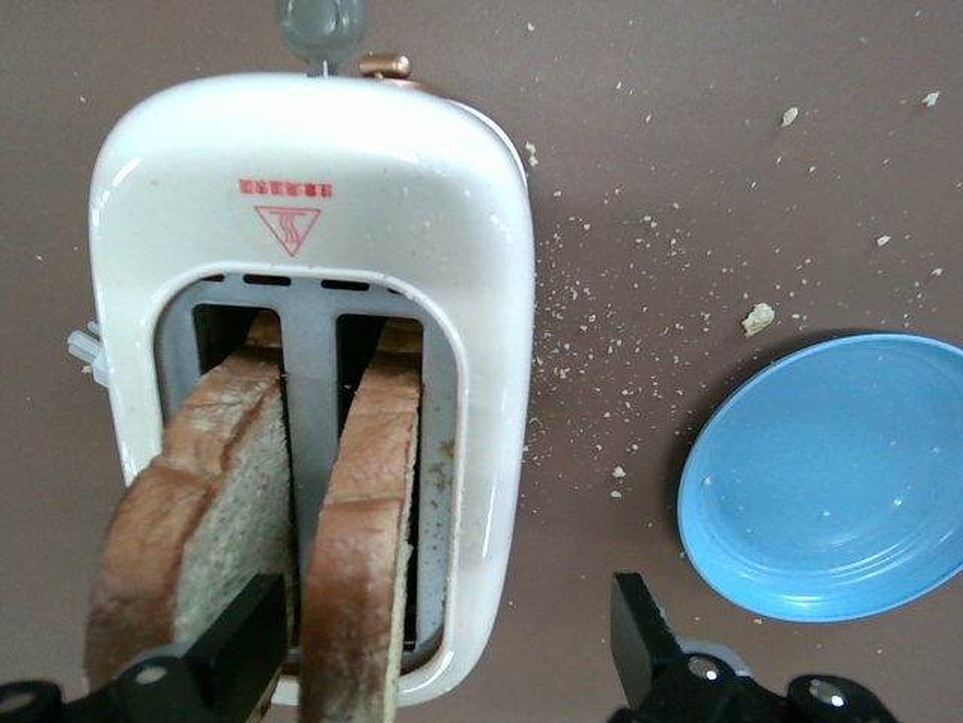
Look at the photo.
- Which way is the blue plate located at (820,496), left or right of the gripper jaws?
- The blue plate located at (820,496)? right.
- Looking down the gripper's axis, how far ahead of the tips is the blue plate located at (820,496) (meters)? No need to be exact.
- 0.20 m ahead.
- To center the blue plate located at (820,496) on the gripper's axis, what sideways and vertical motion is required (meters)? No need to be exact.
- It's 0.22 m right and 0.04 m down in the gripper's frame.
